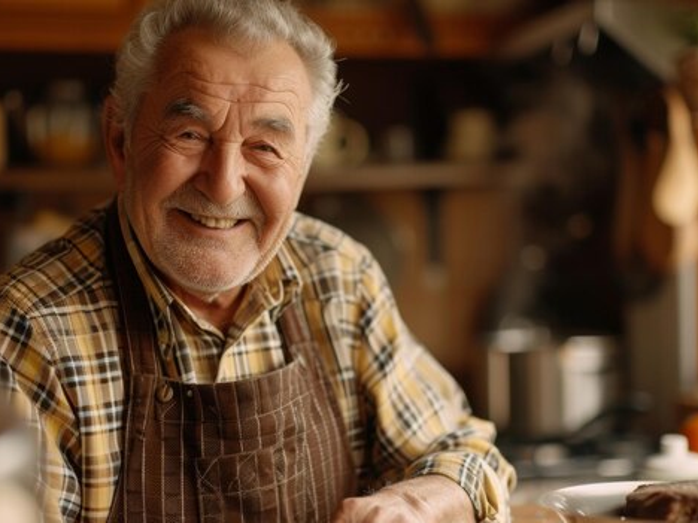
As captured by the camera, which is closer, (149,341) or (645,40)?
(149,341)

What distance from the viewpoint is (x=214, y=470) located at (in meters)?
1.40

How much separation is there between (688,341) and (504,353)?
0.55 m

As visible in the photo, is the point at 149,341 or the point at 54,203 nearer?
the point at 149,341

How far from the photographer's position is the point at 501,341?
365 cm

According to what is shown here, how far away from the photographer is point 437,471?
4.83 feet

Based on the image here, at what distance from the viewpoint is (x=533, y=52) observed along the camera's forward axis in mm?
3610

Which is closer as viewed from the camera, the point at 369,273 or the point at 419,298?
the point at 369,273

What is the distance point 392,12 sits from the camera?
3565 mm

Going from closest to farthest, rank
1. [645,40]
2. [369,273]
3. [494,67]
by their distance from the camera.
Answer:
[369,273] < [645,40] < [494,67]

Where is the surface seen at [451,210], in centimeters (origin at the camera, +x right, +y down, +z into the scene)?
(36, -18, 396)

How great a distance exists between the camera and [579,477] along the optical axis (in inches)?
114

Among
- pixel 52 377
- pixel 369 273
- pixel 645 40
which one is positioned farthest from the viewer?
pixel 645 40

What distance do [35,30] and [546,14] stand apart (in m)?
1.54

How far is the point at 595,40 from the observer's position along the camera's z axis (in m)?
3.33

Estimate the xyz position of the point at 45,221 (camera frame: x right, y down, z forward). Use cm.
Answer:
(-92, -12, 340)

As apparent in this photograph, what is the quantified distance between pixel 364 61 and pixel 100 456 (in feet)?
8.79

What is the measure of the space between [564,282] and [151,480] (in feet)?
8.71

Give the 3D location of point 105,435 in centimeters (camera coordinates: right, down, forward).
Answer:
(-30, 21, 136)

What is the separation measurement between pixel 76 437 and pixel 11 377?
0.11m

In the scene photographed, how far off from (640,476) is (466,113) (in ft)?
6.03

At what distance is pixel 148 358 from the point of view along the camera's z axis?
1422 mm

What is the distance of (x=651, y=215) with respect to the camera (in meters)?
3.03
